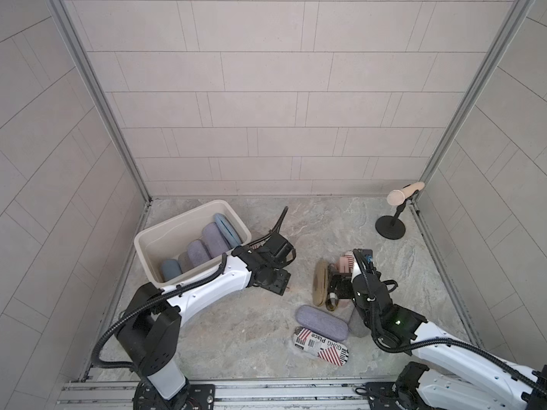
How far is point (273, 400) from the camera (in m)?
0.75
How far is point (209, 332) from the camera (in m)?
0.86
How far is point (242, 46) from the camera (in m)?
0.82
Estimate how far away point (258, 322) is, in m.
0.88
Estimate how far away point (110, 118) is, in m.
0.95
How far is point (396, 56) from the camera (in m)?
0.84
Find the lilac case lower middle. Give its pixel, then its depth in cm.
(197, 253), 95.2 cm
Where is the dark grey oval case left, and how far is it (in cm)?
(185, 261), 97.3 cm
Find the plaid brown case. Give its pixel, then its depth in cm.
(332, 300), 86.4 cm
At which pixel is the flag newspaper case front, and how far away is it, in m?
(310, 342), 0.809 m
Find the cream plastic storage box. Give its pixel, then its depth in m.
(165, 240), 0.915 m
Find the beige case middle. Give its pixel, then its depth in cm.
(321, 293), 87.9 cm
